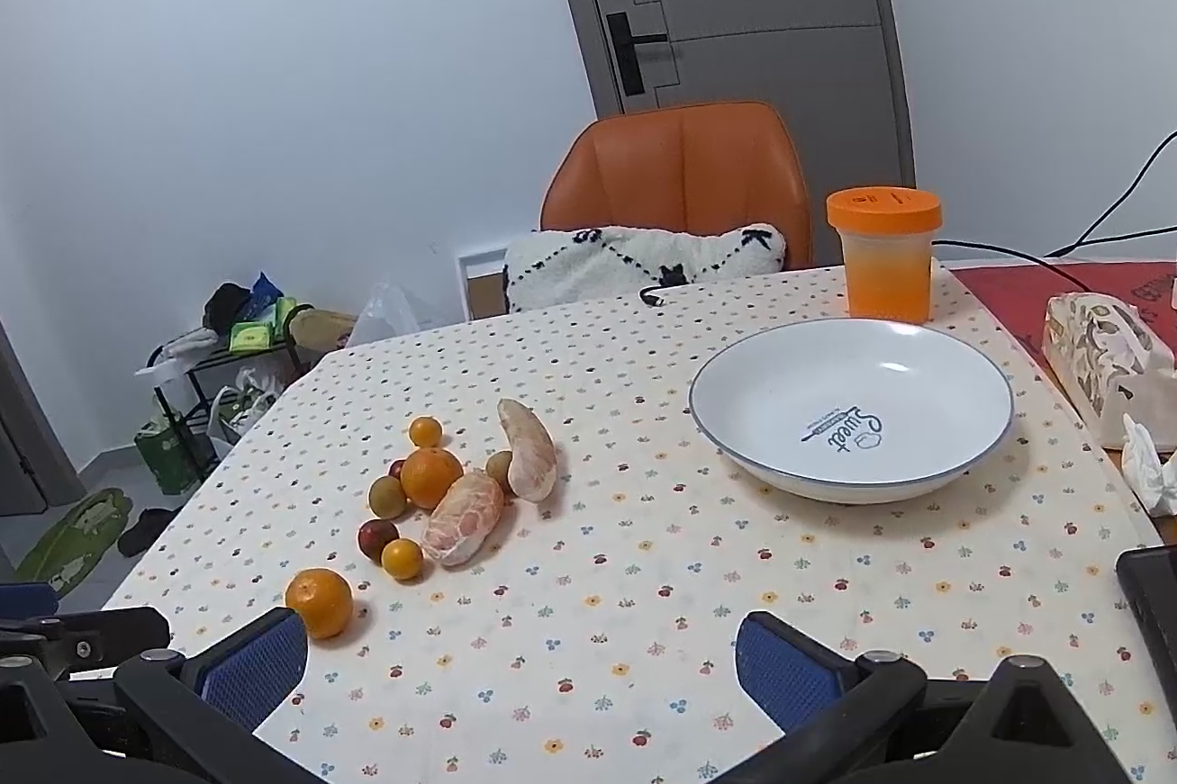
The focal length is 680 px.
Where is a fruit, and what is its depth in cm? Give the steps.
Position in the image: (316, 596)
Endpoints: (300, 571), (343, 629)
Span in pixels = sqrt((343 - 300)^2 + (629 - 571)^2) = 72 px
Real span ≈ 4.0 cm
Distance = focal length * real span / span in pixels = 680 * 4.0 / 72 = 37.8 cm
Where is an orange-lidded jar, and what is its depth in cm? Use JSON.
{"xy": [886, 226], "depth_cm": 45.6}
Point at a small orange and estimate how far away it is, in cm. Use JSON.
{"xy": [401, 559], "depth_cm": 38.5}
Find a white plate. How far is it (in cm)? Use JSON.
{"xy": [837, 409], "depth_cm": 41.9}
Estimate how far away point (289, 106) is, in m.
1.768
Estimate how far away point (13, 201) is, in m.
2.007
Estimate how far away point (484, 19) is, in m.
1.579
